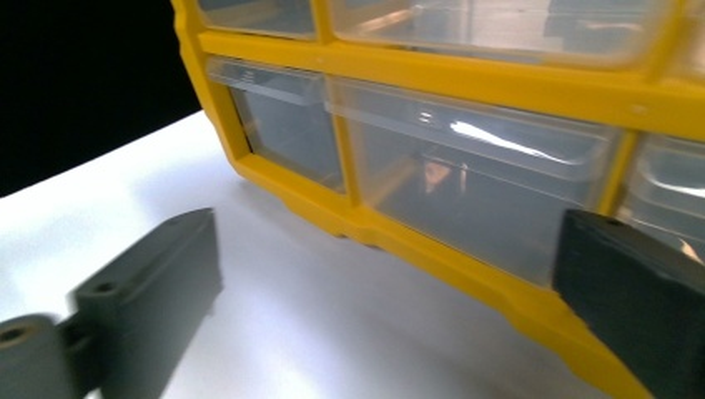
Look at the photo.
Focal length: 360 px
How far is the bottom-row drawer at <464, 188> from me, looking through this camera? I'd estimate 16.1 cm.
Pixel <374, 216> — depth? About 21.1 cm.
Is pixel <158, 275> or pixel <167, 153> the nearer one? That's pixel <158, 275>.
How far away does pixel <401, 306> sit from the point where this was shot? Looks like 18.9 cm.
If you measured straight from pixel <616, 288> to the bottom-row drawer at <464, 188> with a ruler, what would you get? Estimated: 9.0 cm.
